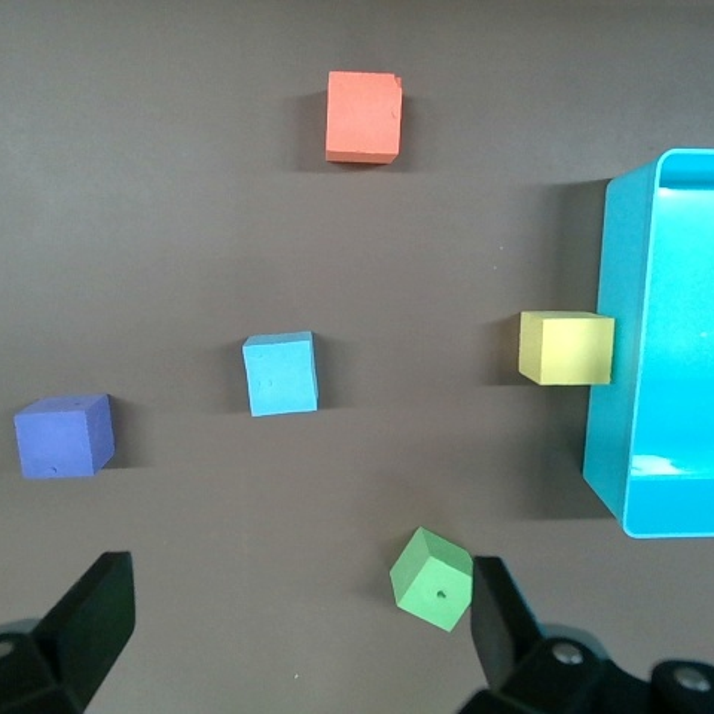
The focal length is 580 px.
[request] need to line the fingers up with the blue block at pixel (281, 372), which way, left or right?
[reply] Left
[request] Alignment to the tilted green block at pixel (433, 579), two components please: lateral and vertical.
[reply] Right 0.096 metres, down 0.187 metres
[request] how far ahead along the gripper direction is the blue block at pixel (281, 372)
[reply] Roughly 0.334 metres
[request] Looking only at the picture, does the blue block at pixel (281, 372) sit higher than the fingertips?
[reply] Yes
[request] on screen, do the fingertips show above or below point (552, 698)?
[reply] Above
